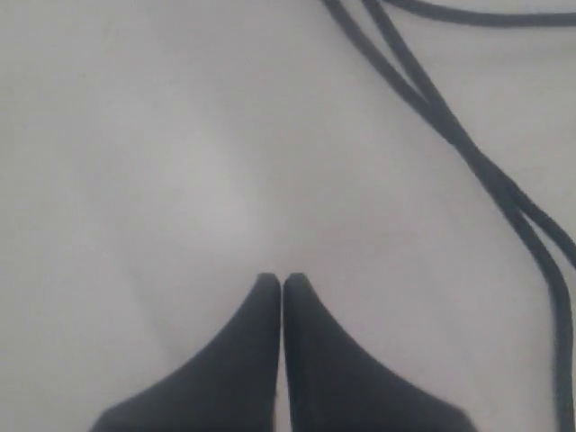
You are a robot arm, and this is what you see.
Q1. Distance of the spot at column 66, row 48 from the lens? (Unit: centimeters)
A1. 24.0 centimeters.

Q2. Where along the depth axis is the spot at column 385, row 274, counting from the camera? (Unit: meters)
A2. 0.221 meters.

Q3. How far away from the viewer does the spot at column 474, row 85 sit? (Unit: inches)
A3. 8.7 inches.

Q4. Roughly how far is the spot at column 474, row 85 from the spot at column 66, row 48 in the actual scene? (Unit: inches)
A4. 8.4 inches.

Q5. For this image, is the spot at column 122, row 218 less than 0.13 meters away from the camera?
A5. No.

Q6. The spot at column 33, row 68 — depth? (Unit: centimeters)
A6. 24.1 centimeters.

